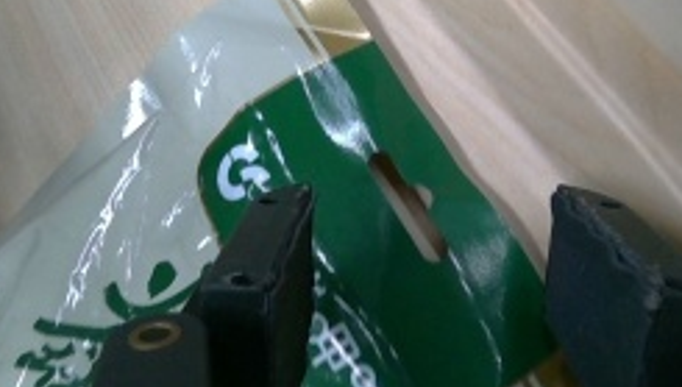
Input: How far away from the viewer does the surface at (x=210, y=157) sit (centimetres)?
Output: 13.3 cm.
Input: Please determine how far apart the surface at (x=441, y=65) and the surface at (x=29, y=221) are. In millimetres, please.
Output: roughly 103 mm
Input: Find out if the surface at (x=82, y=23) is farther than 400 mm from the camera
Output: No.
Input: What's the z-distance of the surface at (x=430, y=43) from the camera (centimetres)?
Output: Close to 13.0 cm.
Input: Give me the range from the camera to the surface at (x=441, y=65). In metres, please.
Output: Roughly 0.128 m from the viewpoint.
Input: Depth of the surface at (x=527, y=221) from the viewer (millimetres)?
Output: About 114 mm from the camera.
